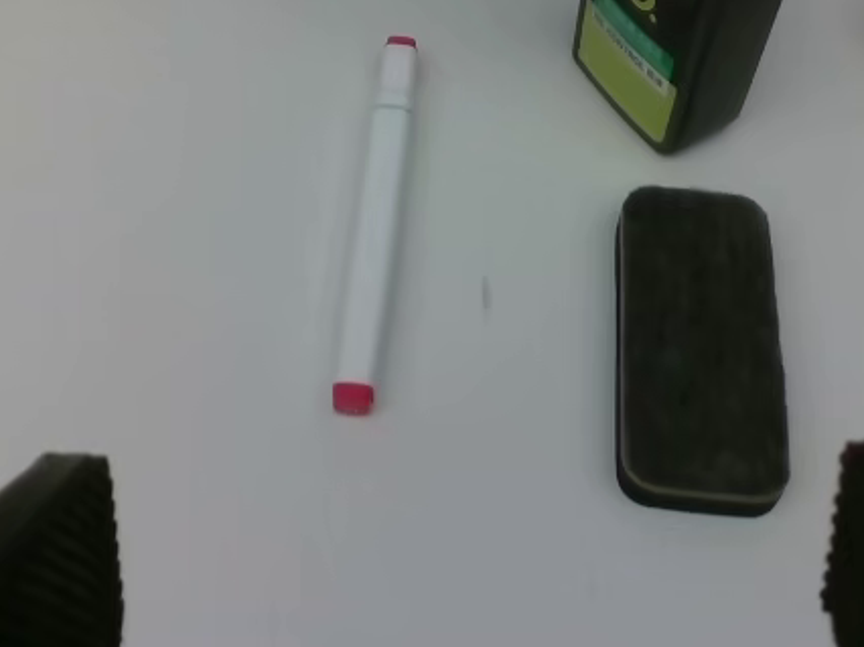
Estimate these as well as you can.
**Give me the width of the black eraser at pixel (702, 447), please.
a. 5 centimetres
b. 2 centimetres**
a

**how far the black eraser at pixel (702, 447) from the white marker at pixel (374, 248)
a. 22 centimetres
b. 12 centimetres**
b

